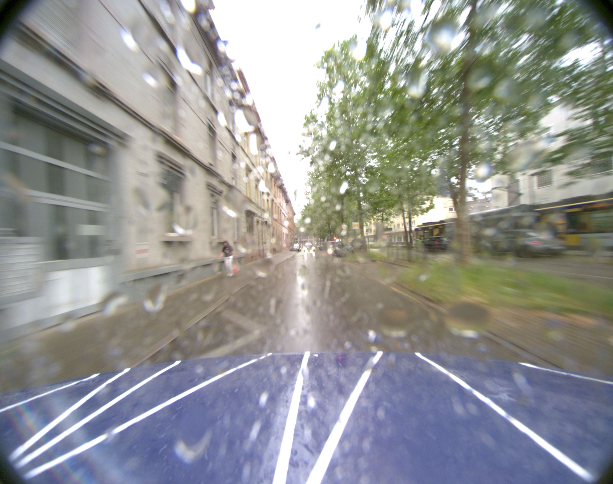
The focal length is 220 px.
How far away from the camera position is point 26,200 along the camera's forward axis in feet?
11.4

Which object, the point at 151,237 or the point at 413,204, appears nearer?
the point at 151,237

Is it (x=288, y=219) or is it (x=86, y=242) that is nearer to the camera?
(x=86, y=242)

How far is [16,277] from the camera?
3.32 metres

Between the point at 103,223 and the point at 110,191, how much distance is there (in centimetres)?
70

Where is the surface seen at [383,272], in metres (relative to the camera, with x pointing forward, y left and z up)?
(9.49, -3.33, -1.26)

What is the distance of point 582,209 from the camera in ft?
38.9

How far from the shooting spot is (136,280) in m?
5.20

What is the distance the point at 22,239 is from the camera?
11.1ft

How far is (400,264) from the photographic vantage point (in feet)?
35.3

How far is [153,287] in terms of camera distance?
229 inches

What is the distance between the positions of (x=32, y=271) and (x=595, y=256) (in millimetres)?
18603

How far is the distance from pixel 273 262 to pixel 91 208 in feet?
43.3

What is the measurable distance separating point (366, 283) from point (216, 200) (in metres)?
7.83

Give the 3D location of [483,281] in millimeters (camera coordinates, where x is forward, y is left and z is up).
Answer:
(5173, -4219, -882)

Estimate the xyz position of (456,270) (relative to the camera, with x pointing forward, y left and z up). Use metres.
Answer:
(5.49, -3.79, -0.67)

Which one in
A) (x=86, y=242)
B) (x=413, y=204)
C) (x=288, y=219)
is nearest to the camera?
(x=86, y=242)

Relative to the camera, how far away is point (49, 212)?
3769mm

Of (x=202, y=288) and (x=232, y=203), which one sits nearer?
(x=202, y=288)

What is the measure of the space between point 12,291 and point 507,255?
1956 cm

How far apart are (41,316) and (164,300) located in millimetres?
2573

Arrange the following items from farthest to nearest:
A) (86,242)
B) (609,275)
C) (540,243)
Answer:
(540,243), (609,275), (86,242)

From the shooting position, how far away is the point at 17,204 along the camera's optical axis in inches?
131
